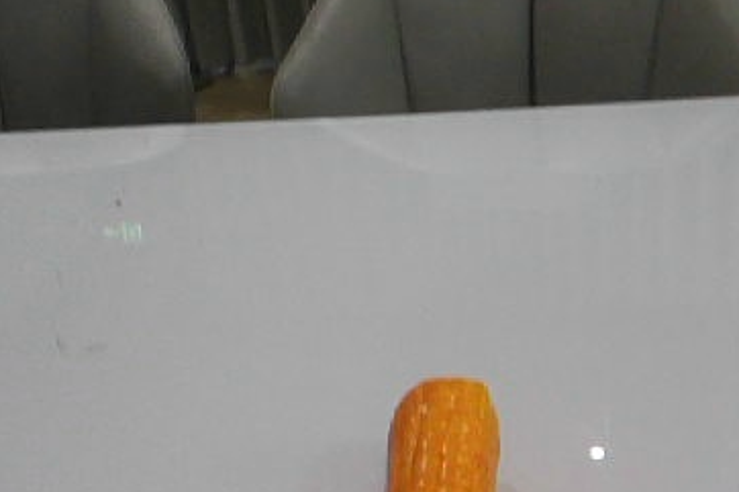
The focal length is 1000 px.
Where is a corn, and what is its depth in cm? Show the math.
Pixel: (446, 446)
Endpoints: (388, 472), (494, 480)
Apparent span = √((494 − 388)² + (480 − 472)²) = 106 px
True span ≈ 3.9 cm
Distance = focal length × true span ÷ apparent span = 1000 × 3.9 ÷ 106 = 36.8 cm
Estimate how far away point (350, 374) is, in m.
0.503
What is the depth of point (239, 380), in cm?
50.4
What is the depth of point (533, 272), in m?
0.596
